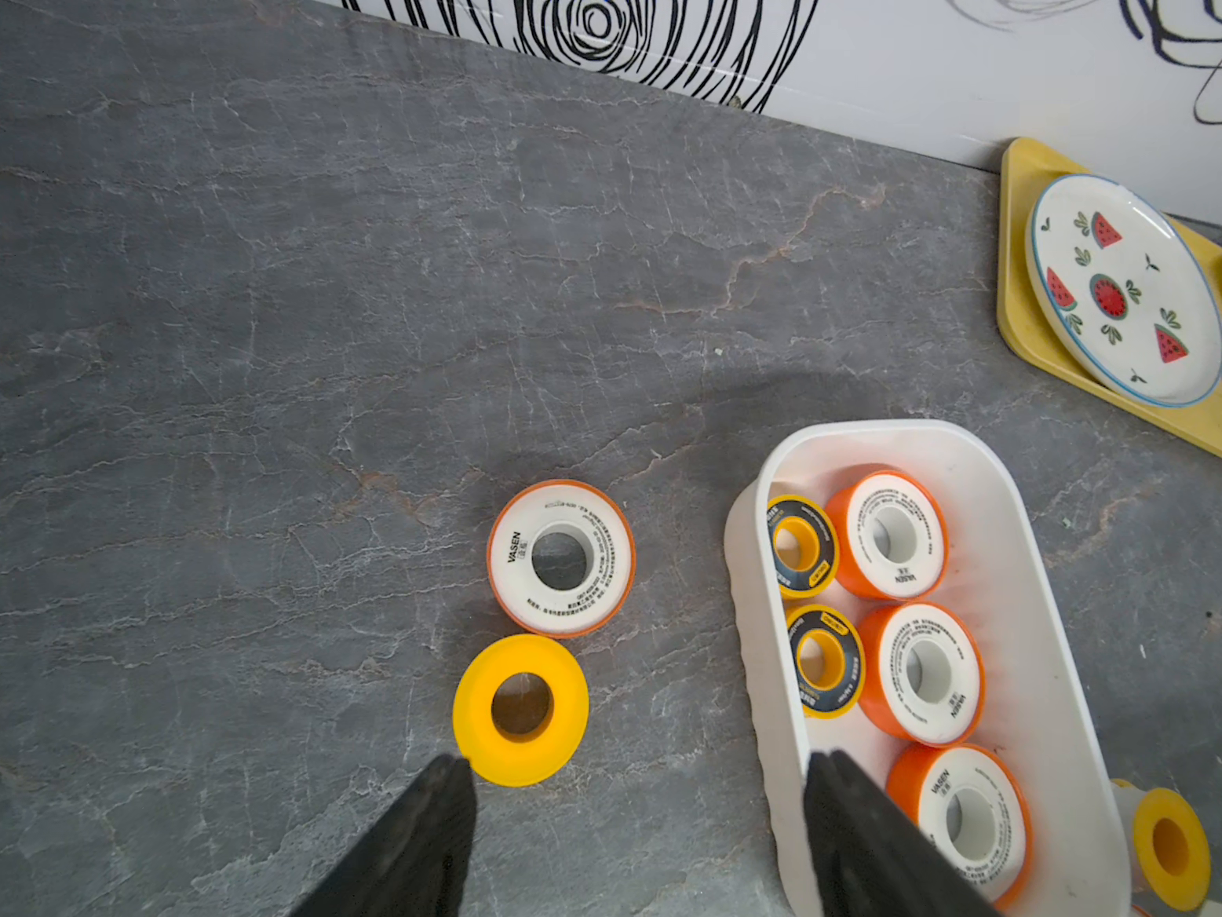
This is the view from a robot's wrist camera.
**Question:** Is the orange-and-white spool at <567, 508> narrow enough to grasp if the fingers open to 3cm?
**Answer:** no

**Question:** At a 9.2cm opening, is the yellow spool at <514, 760> too wide for the gripper fingers?
**Answer:** no

**Question:** Given the location of the yellow spool at <514, 760>, what camera-frame translation (left/right, up/down, forward/back) would bring the orange-and-white spool at <567, 508> to it?
**Answer:** left: 1.7cm / down: 9.8cm / back: 3.7cm

